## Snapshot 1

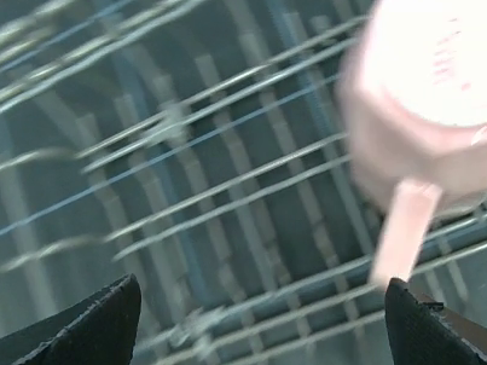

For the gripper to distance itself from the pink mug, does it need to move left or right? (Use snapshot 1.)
Left.
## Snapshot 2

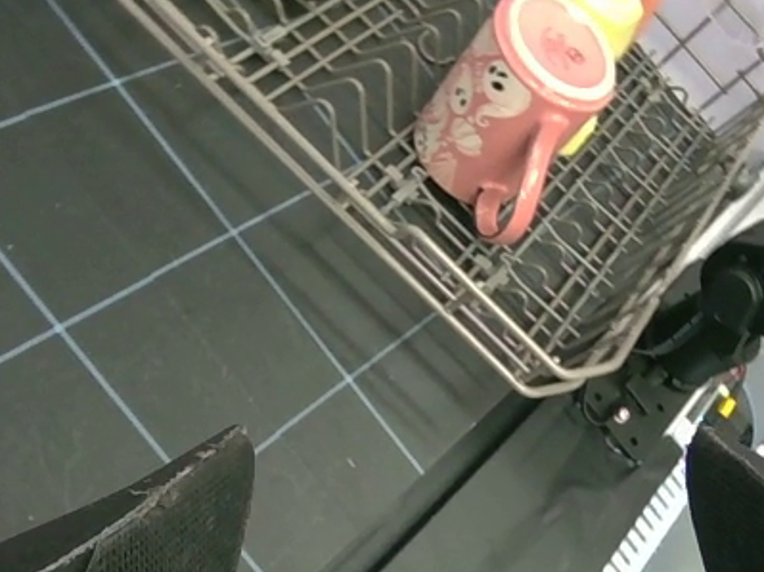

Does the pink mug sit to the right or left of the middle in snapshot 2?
Right.
